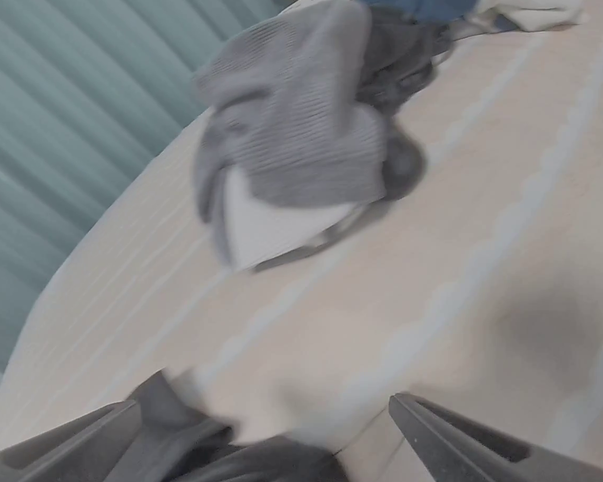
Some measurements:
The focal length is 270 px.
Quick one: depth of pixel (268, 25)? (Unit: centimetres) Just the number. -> 19.5
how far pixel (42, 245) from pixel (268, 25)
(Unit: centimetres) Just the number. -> 171.5
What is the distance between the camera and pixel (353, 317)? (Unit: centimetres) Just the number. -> 14.6
